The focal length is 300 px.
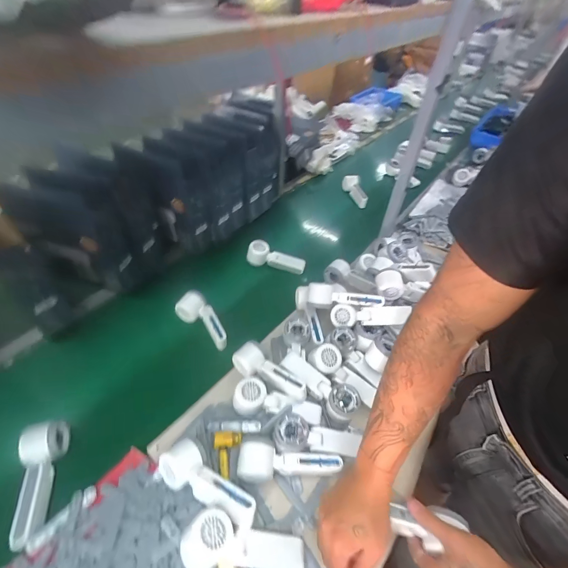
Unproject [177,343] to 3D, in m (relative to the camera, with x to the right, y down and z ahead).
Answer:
(-0.246, 0.136, 0.701)

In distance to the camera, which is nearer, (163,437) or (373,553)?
(373,553)

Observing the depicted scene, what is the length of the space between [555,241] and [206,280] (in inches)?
28.64

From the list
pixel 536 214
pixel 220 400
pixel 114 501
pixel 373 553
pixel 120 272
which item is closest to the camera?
pixel 536 214

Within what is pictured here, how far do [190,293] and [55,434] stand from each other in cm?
35.3

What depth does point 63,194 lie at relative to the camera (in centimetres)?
60.6

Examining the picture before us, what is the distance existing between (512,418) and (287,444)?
318mm

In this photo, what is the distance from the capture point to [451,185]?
1.291m

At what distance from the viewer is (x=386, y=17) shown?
1.458ft

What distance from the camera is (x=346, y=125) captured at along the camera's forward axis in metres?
1.713

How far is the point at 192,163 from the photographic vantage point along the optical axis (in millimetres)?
752

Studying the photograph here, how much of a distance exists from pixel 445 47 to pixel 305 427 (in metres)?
0.798

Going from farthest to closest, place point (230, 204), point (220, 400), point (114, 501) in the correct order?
point (230, 204) → point (220, 400) → point (114, 501)

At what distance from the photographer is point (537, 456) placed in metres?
0.347

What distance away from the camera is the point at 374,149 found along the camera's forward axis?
5.529ft

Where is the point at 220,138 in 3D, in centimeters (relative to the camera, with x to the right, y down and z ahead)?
(-15.7, -36.1, 75.5)

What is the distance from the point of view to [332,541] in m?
0.414

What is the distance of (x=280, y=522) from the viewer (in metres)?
0.464

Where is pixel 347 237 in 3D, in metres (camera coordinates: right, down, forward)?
(0.307, -0.225, 1.484)

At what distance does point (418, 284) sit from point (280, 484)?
1.617 feet

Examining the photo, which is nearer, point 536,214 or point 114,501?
point 536,214

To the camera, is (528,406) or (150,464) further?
(150,464)
